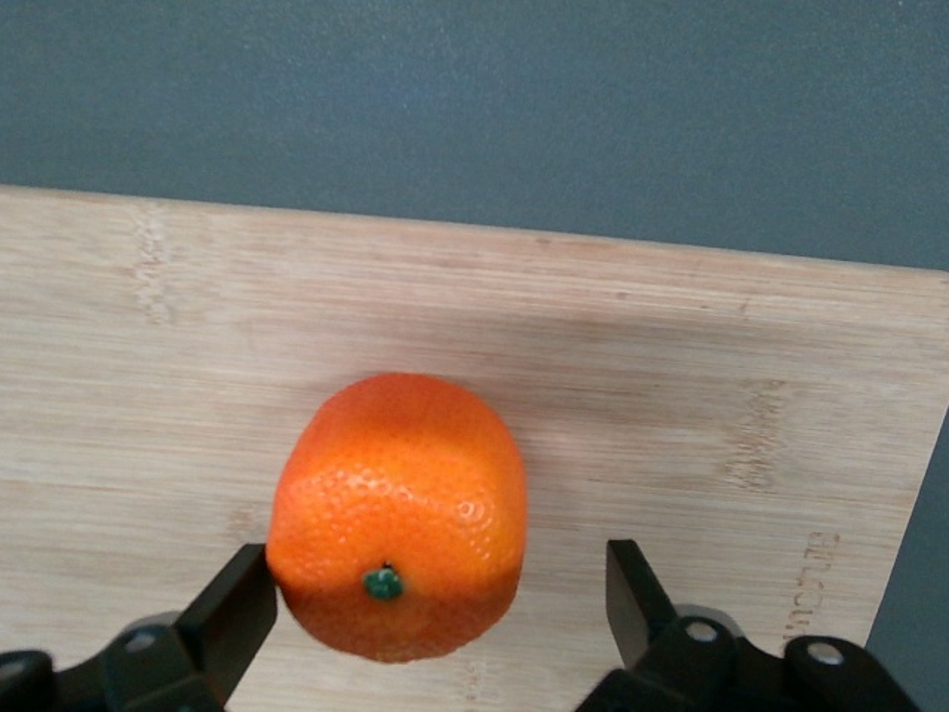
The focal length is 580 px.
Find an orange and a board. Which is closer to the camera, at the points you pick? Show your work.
Orange: pixel (396, 537), depth ≈ 12.5 cm
Board: pixel (722, 408), depth ≈ 17.3 cm
Depths: 12.5 < 17.3
Closer: orange
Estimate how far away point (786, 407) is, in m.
0.172
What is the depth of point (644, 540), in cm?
18.6
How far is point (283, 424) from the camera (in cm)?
17.7
